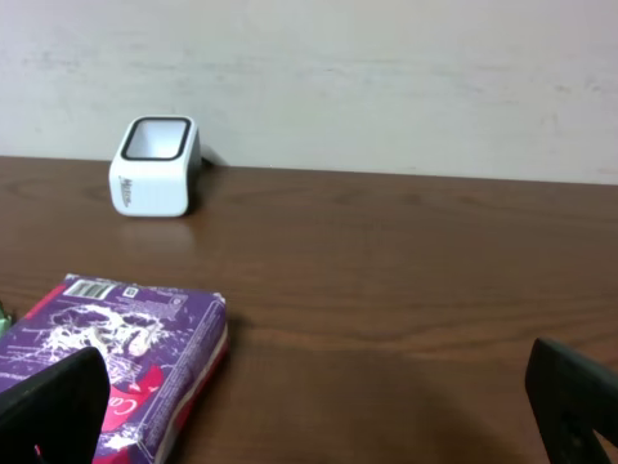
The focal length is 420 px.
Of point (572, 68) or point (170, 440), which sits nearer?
point (170, 440)

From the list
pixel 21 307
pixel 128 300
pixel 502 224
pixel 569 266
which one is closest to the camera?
pixel 128 300

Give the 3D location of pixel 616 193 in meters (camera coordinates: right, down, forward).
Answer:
(0.411, -0.051, 0.554)

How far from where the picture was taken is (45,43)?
1.817 ft

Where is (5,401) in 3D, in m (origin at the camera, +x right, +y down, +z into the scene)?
(-0.051, 0.028, 0.069)

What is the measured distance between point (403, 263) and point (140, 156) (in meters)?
0.320

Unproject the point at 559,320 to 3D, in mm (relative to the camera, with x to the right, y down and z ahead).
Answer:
(209, 73, 346)

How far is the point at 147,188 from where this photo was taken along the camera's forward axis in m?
0.467

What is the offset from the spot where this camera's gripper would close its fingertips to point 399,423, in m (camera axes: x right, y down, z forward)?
(0.058, 0.087, 0.170)

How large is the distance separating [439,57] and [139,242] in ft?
1.382

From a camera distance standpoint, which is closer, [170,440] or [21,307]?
[170,440]

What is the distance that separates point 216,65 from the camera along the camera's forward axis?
550 millimetres

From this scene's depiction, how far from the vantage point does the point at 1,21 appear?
0.544 m

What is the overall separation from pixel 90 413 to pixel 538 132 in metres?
0.614

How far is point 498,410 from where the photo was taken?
10.73 inches

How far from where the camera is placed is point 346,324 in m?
0.341

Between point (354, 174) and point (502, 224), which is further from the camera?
point (354, 174)

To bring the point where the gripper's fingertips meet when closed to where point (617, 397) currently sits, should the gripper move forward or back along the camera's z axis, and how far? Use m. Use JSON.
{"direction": "back", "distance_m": 0.027}

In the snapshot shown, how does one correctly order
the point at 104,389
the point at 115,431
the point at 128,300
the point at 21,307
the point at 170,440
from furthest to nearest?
the point at 21,307 → the point at 128,300 → the point at 170,440 → the point at 115,431 → the point at 104,389

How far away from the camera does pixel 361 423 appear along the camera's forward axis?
0.265 m

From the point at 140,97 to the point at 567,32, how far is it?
0.553 metres

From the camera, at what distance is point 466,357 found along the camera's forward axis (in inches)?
12.24

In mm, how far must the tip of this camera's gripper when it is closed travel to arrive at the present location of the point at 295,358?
223

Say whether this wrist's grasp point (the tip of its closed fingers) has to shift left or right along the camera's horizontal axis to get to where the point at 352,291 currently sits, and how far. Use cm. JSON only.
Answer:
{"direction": "right", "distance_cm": 3.9}

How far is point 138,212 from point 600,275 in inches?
19.25

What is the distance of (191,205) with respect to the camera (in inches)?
20.21

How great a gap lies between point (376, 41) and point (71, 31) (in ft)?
1.307
